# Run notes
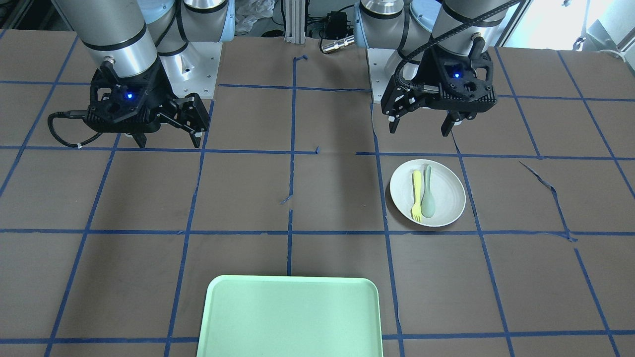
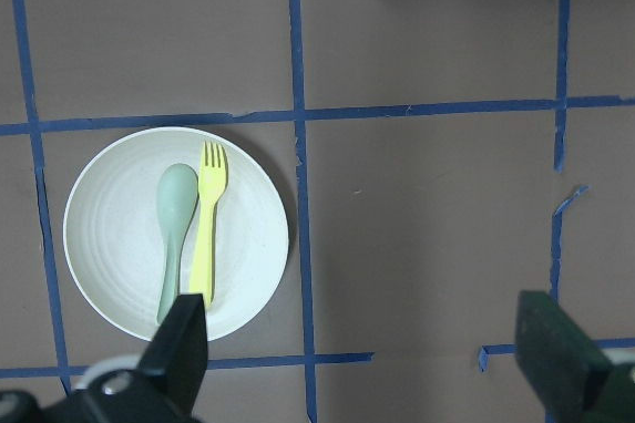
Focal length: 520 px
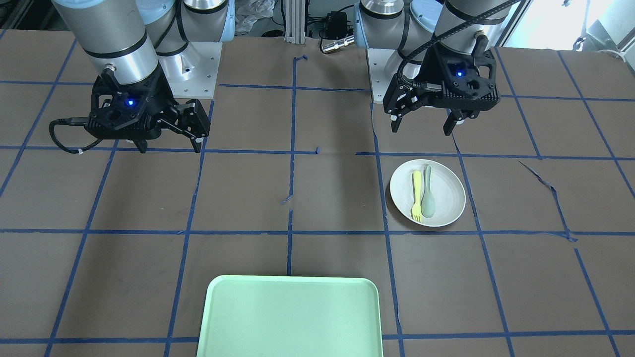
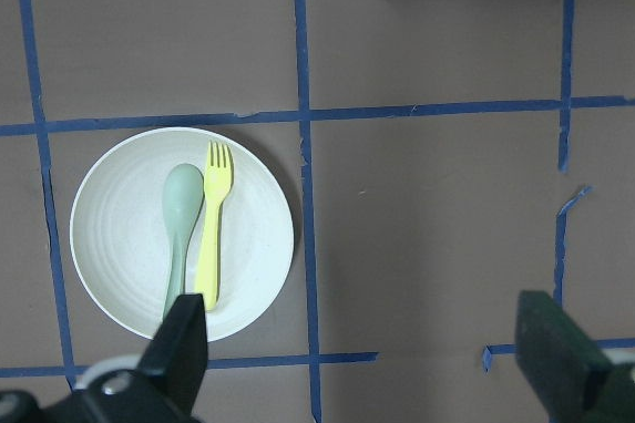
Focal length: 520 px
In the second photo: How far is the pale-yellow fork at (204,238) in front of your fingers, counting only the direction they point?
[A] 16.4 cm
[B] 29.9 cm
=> [B] 29.9 cm
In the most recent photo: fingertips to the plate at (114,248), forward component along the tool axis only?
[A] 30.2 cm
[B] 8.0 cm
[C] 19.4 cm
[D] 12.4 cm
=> [A] 30.2 cm
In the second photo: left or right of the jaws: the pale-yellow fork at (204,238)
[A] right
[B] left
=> [B] left
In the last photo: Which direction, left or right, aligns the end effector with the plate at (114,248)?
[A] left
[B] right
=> [A] left
